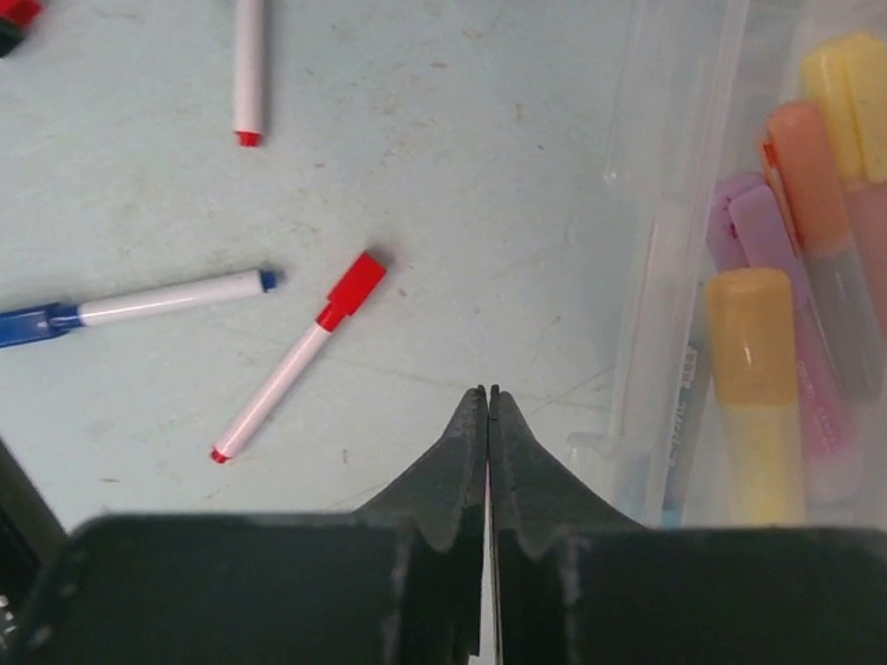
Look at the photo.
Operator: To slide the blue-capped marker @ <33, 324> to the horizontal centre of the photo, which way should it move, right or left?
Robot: right
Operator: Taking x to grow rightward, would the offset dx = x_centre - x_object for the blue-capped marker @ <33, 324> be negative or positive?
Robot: positive
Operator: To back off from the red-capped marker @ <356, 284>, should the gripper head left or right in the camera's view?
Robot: right
